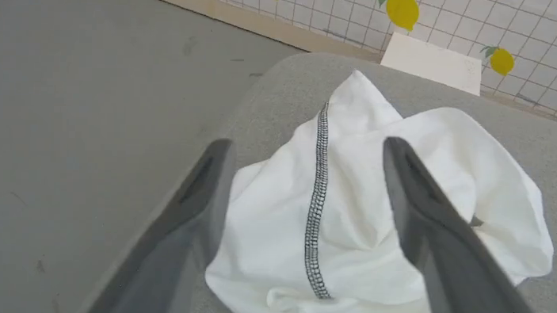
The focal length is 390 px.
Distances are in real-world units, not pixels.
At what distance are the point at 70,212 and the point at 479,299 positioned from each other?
0.752m

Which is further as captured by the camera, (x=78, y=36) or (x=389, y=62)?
(x=78, y=36)

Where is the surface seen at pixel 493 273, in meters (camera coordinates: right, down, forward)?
(0.042, 0.023, 0.076)

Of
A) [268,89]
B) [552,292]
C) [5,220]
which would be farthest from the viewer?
[5,220]

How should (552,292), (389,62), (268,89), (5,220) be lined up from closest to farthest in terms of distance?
(552,292) → (268,89) → (5,220) → (389,62)

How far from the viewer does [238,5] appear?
103.8 cm

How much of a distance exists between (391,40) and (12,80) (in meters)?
0.891

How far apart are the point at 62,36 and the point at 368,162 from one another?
1054mm

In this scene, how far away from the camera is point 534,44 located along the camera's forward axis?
799 mm

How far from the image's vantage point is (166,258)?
0.253 ft

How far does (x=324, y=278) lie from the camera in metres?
0.223

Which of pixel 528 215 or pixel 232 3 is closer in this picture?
pixel 528 215

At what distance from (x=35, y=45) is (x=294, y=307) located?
1.058 m

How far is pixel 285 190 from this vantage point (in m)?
0.244

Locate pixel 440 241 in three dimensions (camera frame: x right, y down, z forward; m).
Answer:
(0.036, 0.019, 0.088)

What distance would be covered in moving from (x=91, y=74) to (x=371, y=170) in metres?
0.888

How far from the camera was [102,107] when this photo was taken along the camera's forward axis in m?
0.876

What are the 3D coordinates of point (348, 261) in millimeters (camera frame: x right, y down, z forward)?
(39, 59, 222)

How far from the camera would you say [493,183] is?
22.8 centimetres

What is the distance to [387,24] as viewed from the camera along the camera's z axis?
0.903m

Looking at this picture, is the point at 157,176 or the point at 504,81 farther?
the point at 504,81

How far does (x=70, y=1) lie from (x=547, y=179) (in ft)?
4.135

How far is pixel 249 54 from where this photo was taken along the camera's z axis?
3.402ft
